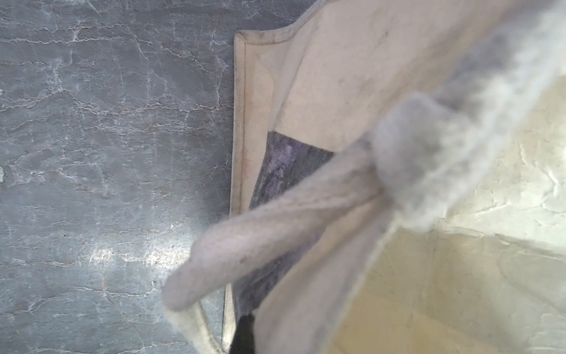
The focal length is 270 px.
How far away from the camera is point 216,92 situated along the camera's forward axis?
28.7 cm

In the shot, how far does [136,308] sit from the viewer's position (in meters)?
0.296

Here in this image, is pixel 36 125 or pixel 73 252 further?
pixel 73 252

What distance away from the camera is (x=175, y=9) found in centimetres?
25.7

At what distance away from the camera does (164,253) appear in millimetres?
297

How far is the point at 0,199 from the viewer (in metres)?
0.227

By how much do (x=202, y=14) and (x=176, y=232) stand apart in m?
0.217

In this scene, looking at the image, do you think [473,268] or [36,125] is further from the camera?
[473,268]

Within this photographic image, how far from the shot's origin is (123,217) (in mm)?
273

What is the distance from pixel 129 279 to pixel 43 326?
0.094 m

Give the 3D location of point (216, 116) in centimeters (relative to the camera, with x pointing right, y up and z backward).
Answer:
(-7.4, 6.2, -29.2)

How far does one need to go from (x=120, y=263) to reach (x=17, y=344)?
4.96 inches

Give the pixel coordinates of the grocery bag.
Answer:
(449, 294)

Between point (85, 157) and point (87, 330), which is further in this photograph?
point (87, 330)

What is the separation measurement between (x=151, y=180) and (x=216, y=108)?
10.1 cm

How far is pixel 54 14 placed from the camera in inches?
8.66

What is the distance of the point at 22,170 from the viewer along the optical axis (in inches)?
9.07

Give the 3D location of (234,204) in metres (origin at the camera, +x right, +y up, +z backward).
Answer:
(-0.058, -0.029, -0.316)
